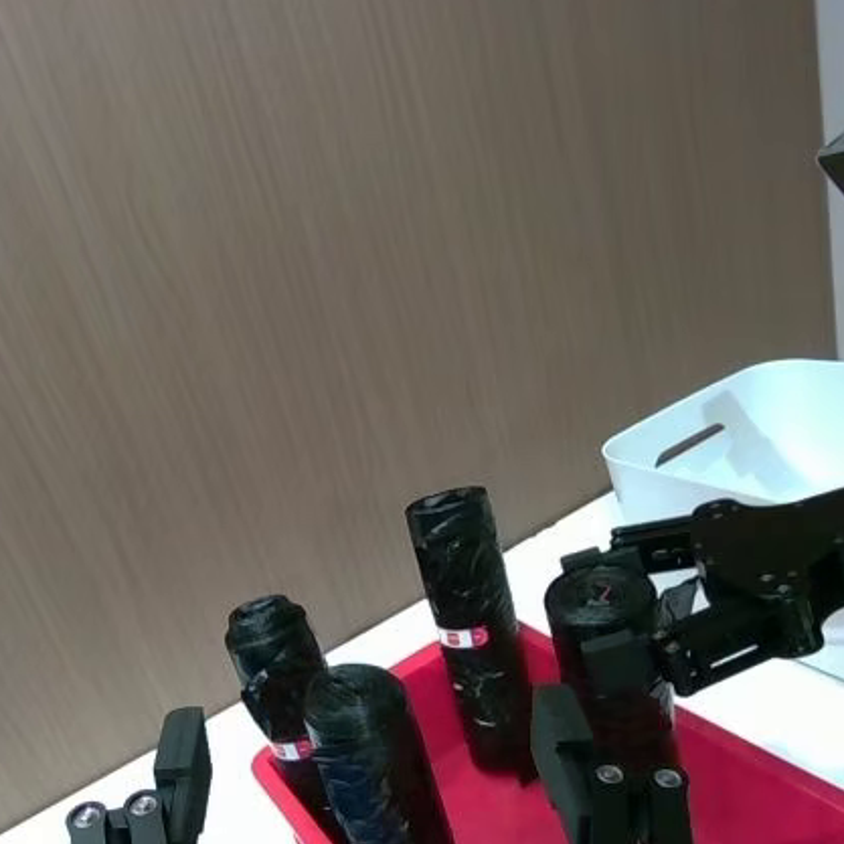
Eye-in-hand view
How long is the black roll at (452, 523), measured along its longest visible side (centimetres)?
16.3cm
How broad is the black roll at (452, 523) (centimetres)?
4.3cm
